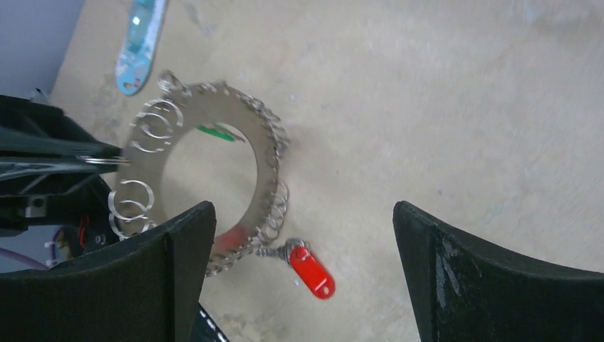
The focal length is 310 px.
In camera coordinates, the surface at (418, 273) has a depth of 4.6 in.
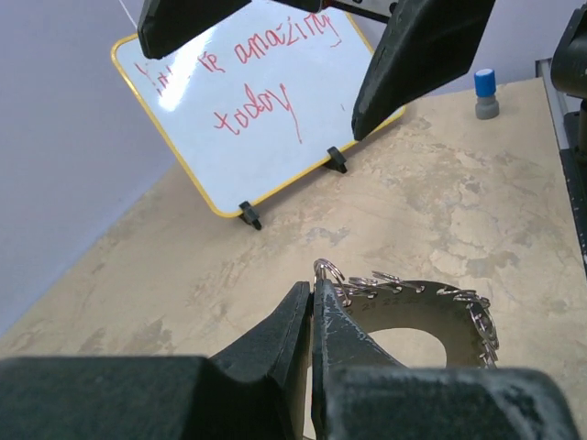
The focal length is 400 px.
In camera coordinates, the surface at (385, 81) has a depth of 5.0 in.
